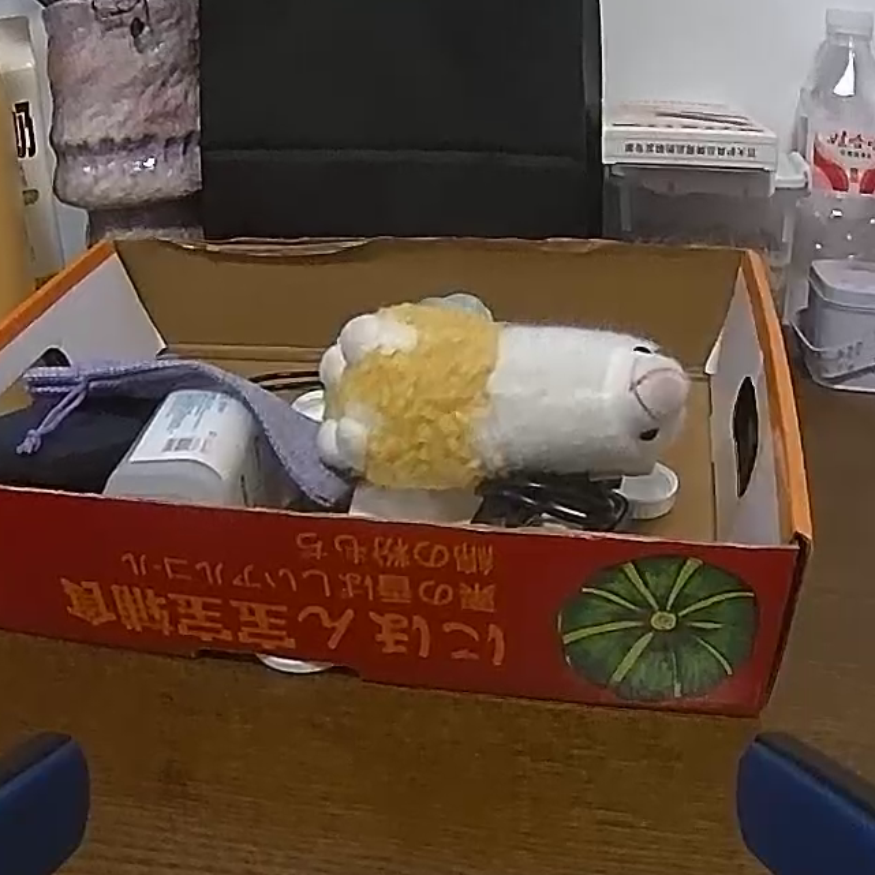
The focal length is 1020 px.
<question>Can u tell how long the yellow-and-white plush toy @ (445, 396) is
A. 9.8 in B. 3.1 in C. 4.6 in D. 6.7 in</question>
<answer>C</answer>
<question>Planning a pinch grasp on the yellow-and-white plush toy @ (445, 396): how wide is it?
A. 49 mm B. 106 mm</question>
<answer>A</answer>
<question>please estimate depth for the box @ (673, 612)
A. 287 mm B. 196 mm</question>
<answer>A</answer>
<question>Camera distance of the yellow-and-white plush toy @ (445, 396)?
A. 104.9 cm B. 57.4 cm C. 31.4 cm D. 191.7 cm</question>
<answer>C</answer>
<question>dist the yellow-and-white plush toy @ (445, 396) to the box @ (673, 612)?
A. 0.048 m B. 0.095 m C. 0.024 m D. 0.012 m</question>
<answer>B</answer>
